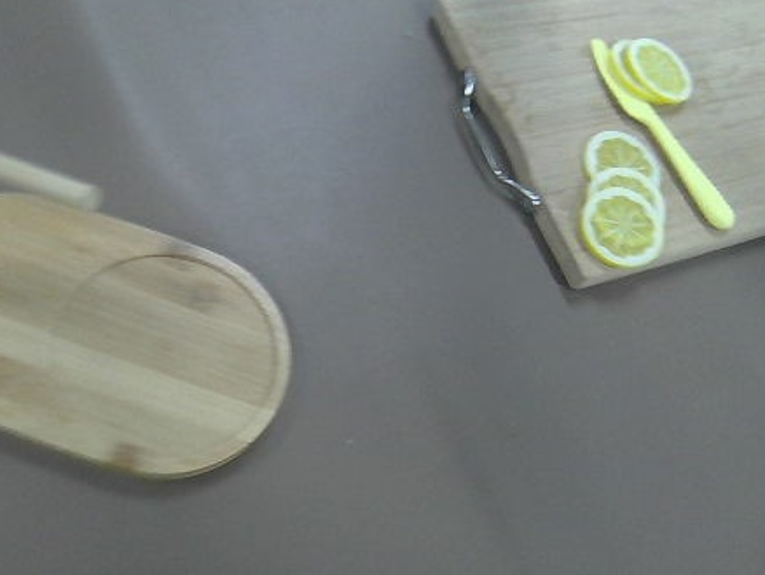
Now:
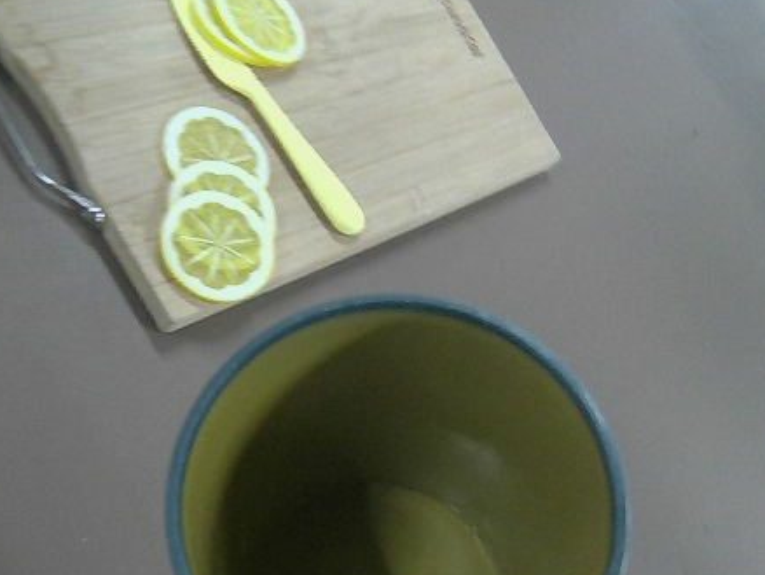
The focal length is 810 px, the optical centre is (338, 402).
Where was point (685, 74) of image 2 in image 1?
out of view
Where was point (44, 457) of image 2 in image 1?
[493, 360]
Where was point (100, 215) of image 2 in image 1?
[537, 202]
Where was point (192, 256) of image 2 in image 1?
[603, 232]
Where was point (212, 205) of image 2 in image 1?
[620, 197]
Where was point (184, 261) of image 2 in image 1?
[597, 235]
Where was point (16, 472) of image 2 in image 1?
[475, 367]
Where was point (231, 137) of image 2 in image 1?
[633, 153]
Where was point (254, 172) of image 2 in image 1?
[650, 177]
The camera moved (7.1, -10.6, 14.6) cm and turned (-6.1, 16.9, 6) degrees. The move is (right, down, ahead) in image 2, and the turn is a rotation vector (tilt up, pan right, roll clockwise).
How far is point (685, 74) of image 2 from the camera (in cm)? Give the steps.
In image 1: out of view, so can't triangulate
Estimated depth ≈ 70.9 cm
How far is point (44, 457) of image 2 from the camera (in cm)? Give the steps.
In image 1: (493, 360)
Lens distortion: small
Without the rotation = (493, 360) rotated by (6.1, -16.9, -6) degrees = (243, 270)
Shift in x = 243 - 44 = 199 px
Pixels from centre = 243 - 338 = -95 px
Depth = (focal length * move right - pixels from centre * move ahead) / shift = (810 * 7.1 - (-95) * 14.6) / 199 = (5751 - (-1387)) / 199 = 7138 / 199 = 35.9 cm
